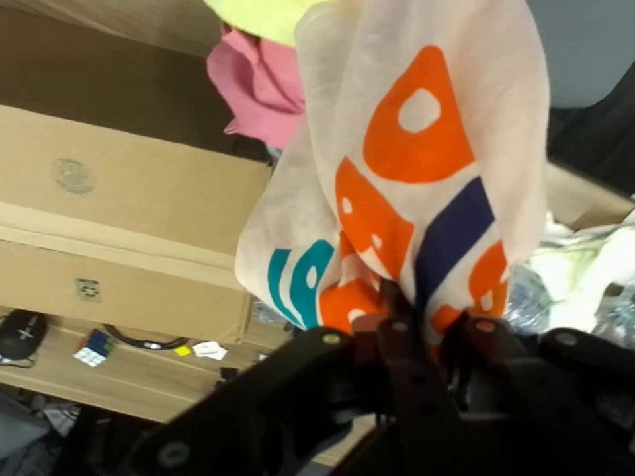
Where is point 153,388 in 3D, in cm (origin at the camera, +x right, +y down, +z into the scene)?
(-45.2, 41.6, 134.9)

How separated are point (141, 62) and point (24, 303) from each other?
40.3cm

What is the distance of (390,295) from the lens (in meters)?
0.148

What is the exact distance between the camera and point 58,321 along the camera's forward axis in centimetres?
117.9

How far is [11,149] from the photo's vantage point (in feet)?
1.869

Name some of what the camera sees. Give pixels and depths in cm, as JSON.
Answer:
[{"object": "peach shirt", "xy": [352, 119], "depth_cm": 15.2}]

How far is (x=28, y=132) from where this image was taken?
0.554 m

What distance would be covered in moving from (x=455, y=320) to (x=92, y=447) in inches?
104.79

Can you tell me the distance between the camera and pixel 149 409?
4.673 feet

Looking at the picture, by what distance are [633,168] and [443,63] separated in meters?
1.818

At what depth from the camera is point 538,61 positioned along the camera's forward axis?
0.471 feet

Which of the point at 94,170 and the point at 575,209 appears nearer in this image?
the point at 94,170

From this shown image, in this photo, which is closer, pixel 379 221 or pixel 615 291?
pixel 379 221

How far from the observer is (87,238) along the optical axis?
0.654 m

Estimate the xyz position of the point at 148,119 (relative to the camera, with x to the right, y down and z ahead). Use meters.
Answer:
(-0.199, -0.140, 0.579)

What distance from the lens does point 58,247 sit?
66.8cm

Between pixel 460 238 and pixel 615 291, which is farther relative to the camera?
pixel 615 291

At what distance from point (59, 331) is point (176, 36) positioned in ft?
2.695
